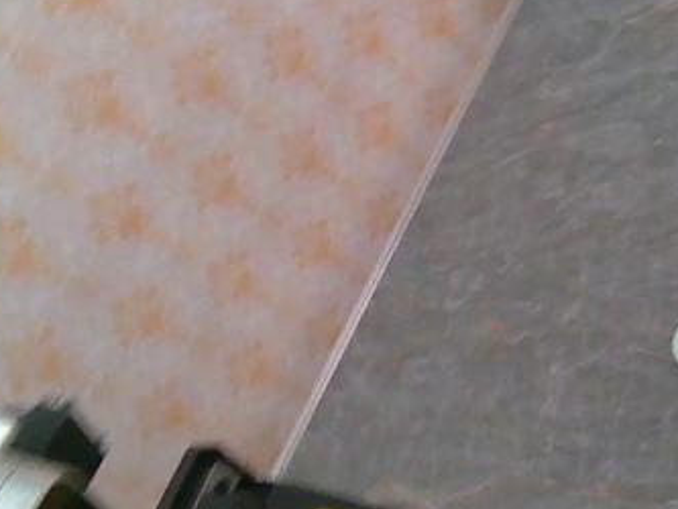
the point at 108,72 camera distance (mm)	721
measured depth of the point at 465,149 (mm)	782
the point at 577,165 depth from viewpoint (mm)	654
